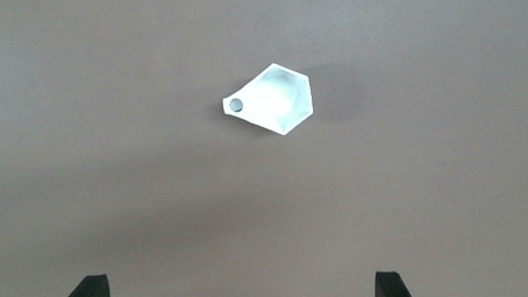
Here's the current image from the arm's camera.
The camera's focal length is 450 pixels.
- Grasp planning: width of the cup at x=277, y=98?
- around 3.8 in
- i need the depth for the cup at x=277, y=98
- around 24.1 in
